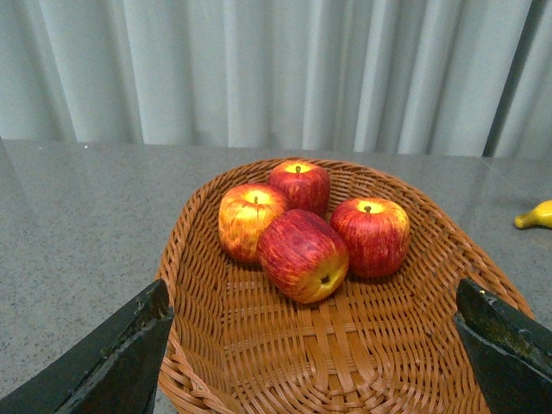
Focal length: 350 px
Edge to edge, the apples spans 7.4 centimetres.
